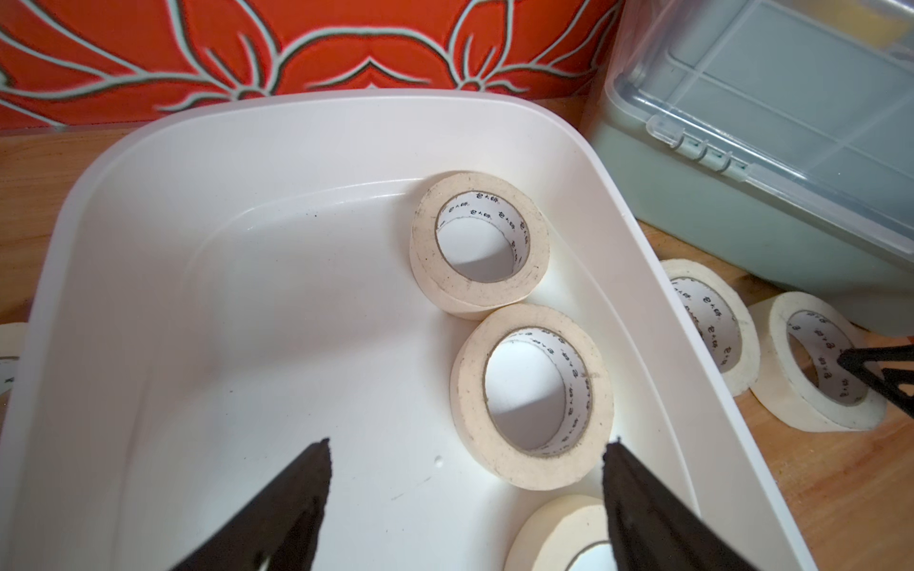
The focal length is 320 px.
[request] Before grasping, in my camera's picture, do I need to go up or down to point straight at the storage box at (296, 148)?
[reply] Up
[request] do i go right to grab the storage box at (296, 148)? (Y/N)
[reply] N
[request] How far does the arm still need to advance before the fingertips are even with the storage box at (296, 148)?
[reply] 19 centimetres
